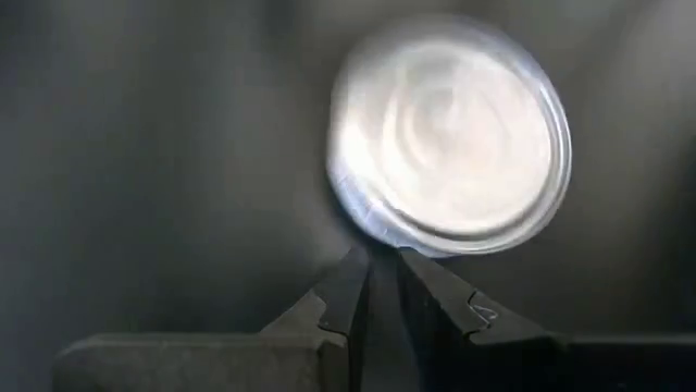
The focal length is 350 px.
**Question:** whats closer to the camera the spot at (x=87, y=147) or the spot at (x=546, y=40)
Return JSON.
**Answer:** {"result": "spot at (x=87, y=147)"}

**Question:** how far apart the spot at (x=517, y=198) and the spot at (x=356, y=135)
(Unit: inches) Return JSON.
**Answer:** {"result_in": 2.3}

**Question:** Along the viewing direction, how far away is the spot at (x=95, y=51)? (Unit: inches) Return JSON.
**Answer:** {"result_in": 5.2}

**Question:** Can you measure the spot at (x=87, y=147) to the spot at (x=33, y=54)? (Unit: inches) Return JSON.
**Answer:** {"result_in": 1.6}

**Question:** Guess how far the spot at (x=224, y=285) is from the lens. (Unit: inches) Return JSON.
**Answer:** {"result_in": 4.8}

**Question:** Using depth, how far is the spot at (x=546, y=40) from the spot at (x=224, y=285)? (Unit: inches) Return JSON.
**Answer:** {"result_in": 7.1}

